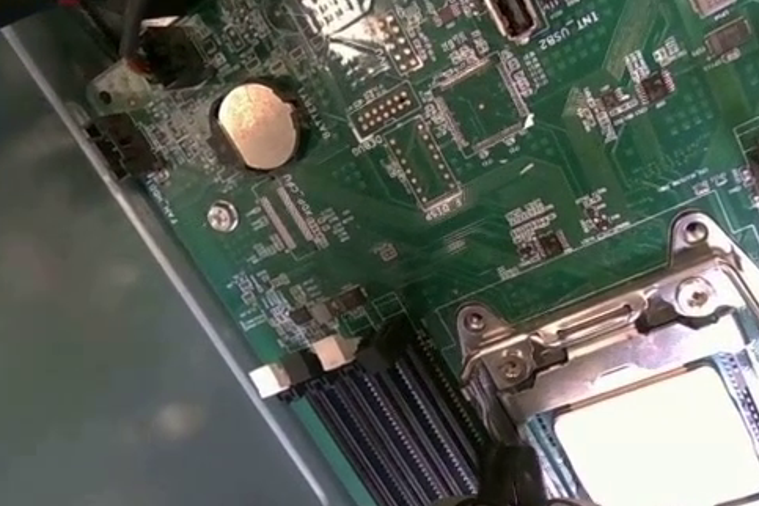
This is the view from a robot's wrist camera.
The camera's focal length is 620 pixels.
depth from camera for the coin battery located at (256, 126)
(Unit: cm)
14.4 cm.
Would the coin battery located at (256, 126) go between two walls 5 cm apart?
Yes.
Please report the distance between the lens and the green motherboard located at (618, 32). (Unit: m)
0.126 m.
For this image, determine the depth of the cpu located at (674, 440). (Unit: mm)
150 mm.
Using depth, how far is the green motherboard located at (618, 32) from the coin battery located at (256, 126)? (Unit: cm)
8.3 cm.
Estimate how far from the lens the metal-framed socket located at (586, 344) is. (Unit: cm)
14.8 cm.
